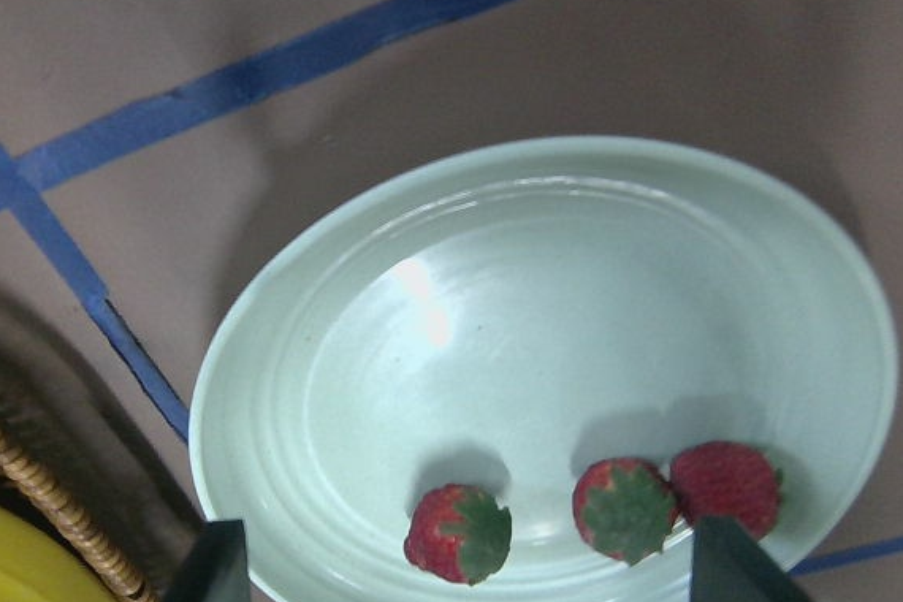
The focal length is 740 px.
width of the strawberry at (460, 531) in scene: 3.3 cm.
